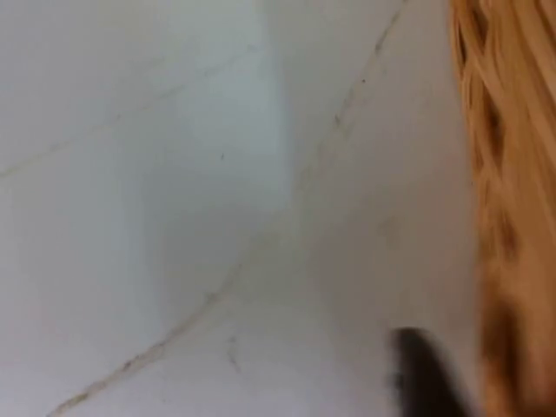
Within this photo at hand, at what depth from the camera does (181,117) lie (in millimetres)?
136

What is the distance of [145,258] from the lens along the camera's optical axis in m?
0.13

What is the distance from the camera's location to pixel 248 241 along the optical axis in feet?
0.44

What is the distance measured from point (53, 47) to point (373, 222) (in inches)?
3.52

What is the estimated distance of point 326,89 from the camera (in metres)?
0.14

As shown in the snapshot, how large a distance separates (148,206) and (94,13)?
0.05 m

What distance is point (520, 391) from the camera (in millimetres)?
132

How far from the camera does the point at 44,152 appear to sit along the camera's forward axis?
129 millimetres

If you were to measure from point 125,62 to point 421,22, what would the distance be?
0.248 ft

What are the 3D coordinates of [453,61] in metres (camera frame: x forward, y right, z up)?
(0.139, 0.044, 0.040)

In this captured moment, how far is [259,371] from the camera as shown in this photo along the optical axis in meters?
0.13

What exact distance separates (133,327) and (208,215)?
33 mm

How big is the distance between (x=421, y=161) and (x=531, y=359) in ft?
0.18

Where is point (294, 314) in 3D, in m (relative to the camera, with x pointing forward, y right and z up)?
(0.131, 0.003, -0.024)

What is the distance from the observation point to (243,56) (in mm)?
139

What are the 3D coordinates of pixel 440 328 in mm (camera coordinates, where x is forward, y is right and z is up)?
(137, 41, -28)

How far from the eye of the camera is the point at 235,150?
13.8 cm
